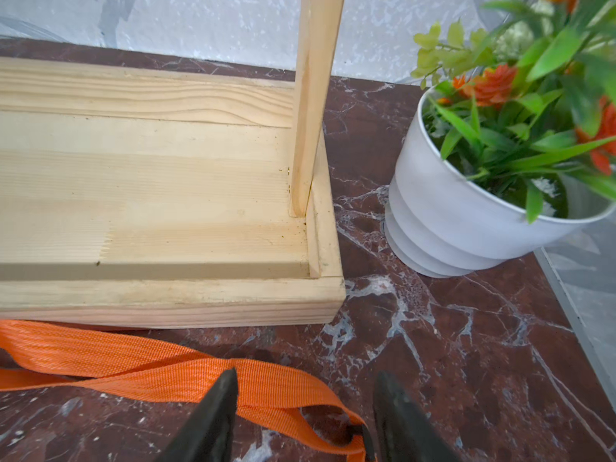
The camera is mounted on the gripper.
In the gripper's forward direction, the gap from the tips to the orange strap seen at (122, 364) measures 5.1 cm.
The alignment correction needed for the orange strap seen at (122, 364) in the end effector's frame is 11.9 cm left and 5.9 cm down.
